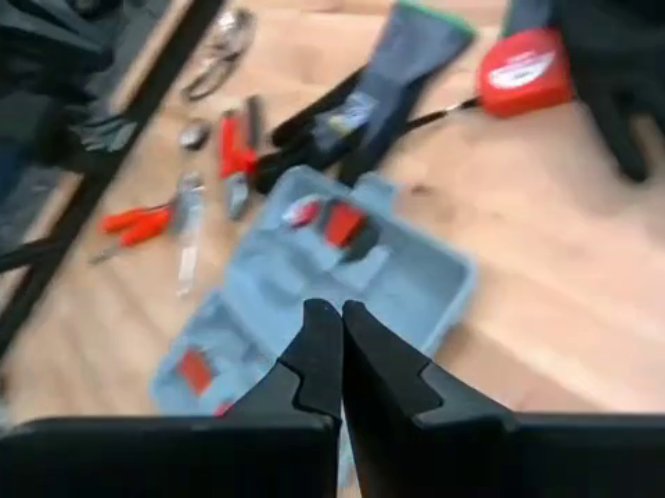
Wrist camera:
The estimated depth of the surface at (493, 379) from the camera is twenty-eight centimetres.
Between the open case located at (315, 311) and the surface at (105, 345), the object deeper in the scene is the surface at (105, 345).
The z-distance from the camera to the surface at (355, 339) is eight centimetres.
The image puts the surface at (611, 72) at a depth of twenty-eight centimetres.
